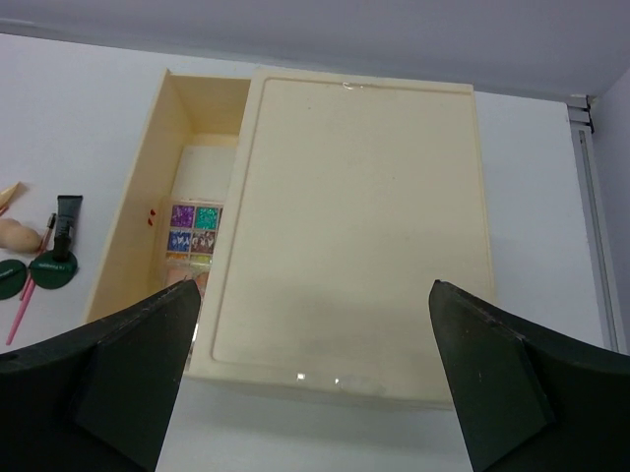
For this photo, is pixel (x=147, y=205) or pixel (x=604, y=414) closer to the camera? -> Pixel (x=604, y=414).
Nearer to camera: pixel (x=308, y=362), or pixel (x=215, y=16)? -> Pixel (x=308, y=362).
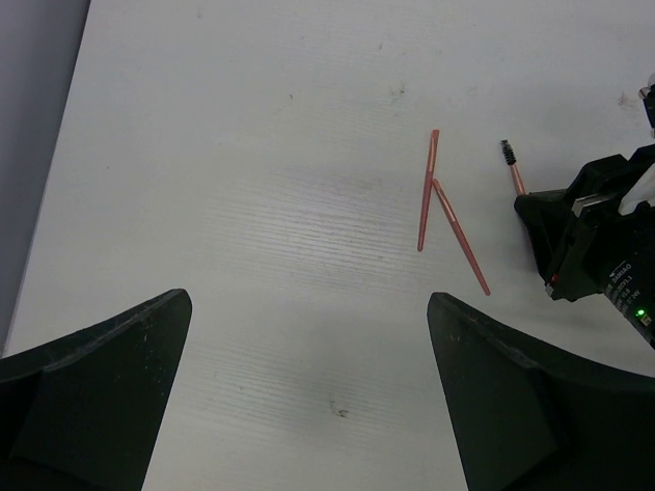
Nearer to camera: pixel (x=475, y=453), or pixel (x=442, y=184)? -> Pixel (x=475, y=453).
